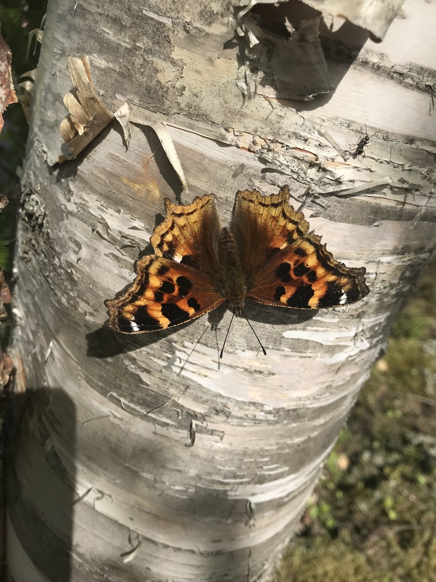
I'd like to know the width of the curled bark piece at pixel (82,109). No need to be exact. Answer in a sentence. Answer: It measures about 1 cm.
